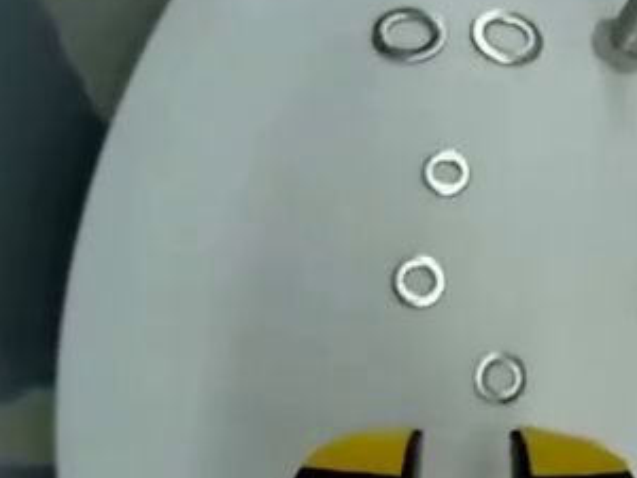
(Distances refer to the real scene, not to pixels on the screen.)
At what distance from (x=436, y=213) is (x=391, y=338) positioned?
0.05m

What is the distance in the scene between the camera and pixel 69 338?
7.07 inches

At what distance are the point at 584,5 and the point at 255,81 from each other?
17.7 centimetres

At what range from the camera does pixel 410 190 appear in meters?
0.17

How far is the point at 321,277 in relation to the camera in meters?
0.17

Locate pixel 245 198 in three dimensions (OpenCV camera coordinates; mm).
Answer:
(-30, -16, 182)

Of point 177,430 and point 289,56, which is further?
point 289,56

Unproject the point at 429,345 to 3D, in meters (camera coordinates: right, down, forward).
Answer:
(0.038, 0.038, 0.153)

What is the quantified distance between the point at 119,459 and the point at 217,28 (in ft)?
0.68

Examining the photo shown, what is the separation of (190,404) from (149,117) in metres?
0.13

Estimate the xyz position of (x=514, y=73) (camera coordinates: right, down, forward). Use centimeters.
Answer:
(8.6, -7.6, 18.1)

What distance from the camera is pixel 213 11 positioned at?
222 mm

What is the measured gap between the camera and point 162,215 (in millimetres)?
187

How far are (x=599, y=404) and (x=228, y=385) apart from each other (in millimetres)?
139

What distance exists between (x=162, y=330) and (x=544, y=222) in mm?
157

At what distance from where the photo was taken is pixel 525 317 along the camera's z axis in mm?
149

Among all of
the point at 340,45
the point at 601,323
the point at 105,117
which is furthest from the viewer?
the point at 105,117

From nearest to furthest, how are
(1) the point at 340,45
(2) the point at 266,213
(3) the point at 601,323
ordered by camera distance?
(3) the point at 601,323
(2) the point at 266,213
(1) the point at 340,45

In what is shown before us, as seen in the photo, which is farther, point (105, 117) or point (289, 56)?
point (105, 117)

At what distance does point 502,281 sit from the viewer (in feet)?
0.51

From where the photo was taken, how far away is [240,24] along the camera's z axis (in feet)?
0.70

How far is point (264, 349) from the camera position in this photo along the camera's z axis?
16.3 cm

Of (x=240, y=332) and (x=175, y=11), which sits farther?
(x=175, y=11)
